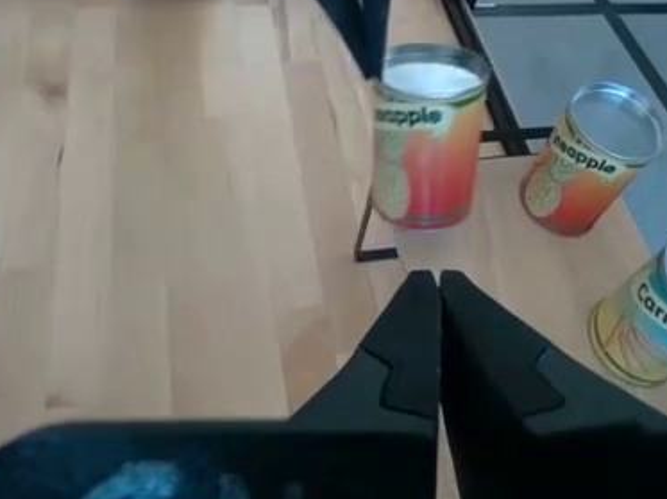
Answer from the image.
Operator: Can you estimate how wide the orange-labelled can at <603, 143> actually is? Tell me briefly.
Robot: I'd estimate 0.06 m.
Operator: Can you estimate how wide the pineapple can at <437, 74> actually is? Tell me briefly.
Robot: I'd estimate 0.06 m.
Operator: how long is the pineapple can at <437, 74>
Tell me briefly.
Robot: I'd put the pineapple can at <437, 74> at 0.11 m.
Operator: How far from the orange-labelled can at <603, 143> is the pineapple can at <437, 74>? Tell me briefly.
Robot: 0.13 m
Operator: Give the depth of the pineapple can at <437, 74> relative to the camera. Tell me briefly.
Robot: About 0.33 m from the camera.
